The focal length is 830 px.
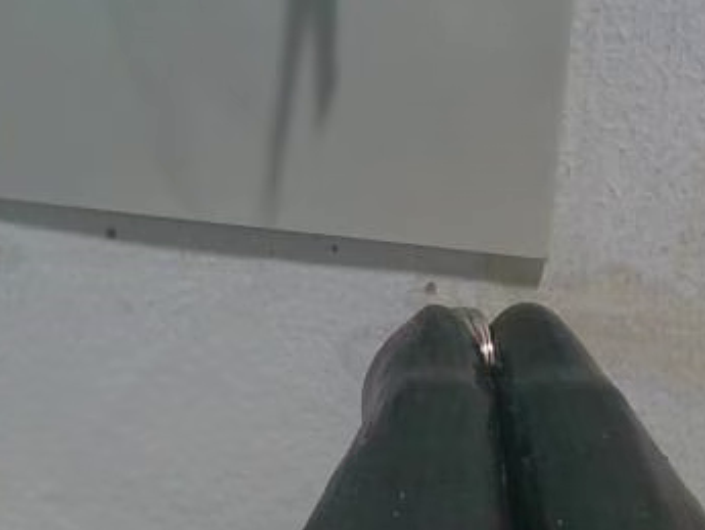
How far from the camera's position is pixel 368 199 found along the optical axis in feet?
0.83

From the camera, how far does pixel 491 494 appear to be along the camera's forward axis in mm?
64

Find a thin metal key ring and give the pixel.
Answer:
(479, 340)

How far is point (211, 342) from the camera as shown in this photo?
0.955 feet

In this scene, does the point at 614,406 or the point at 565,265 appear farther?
the point at 565,265

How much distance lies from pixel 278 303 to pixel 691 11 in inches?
5.99

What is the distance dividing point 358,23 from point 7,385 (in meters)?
0.20

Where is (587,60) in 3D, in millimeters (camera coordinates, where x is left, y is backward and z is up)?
(-64, -222, 55)

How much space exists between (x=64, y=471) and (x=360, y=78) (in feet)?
0.66

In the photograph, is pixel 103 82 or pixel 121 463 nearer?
pixel 103 82

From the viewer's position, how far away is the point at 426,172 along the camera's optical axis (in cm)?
24.4

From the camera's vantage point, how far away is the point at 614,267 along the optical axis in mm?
238

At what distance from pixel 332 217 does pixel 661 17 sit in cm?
11.0

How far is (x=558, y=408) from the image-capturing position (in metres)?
0.07

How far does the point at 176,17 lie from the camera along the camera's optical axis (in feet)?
0.83

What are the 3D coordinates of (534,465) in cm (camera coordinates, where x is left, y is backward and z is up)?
(-1.5, -6.6, -1.6)

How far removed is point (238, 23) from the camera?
0.25 meters

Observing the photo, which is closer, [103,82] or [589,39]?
[589,39]
